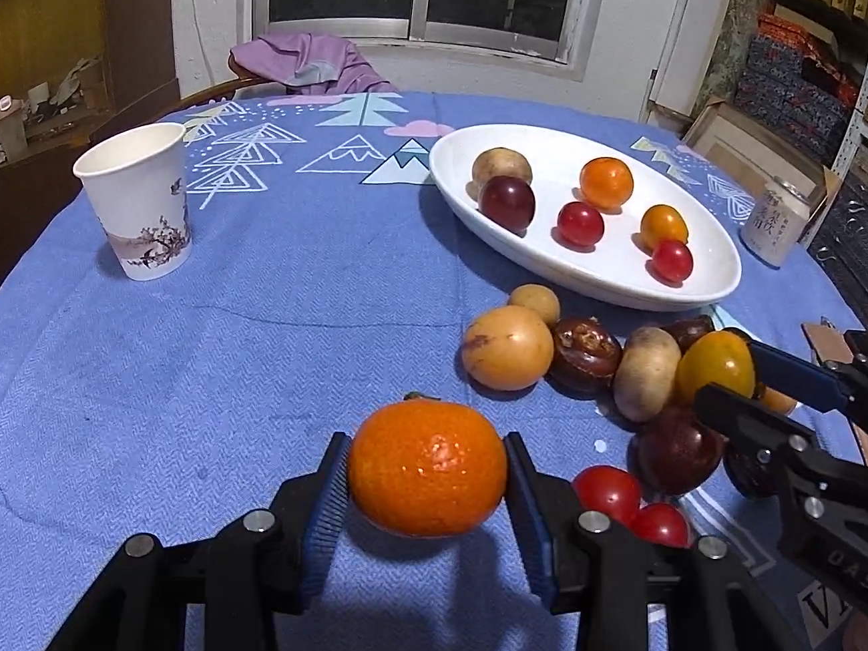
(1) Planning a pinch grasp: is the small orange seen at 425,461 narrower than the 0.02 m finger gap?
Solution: no
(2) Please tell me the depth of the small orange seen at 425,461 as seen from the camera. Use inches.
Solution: 3.7 in
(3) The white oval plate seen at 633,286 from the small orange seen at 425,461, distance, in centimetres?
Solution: 15.7 cm
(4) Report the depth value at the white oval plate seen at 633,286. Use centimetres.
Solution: 19.2 cm
